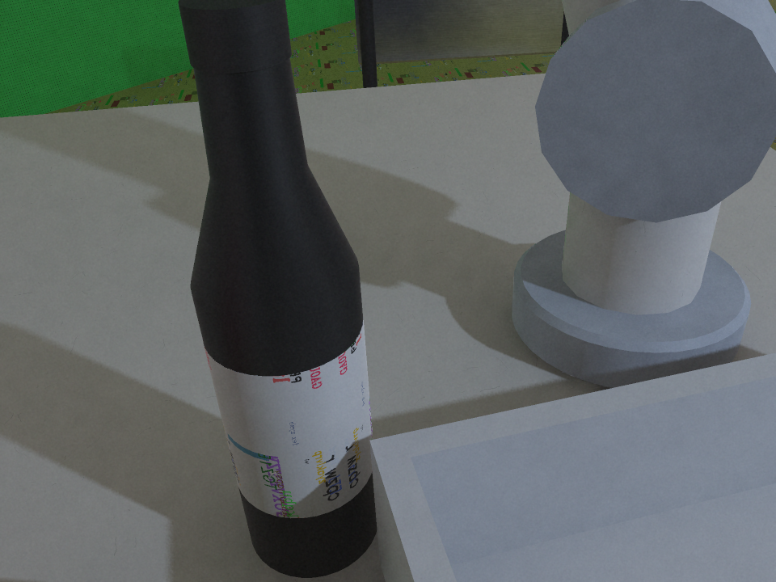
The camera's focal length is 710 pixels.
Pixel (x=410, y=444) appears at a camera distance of 26.7cm.
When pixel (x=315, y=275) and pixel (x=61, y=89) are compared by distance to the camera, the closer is pixel (x=315, y=275).
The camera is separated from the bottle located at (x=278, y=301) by 22.8cm.
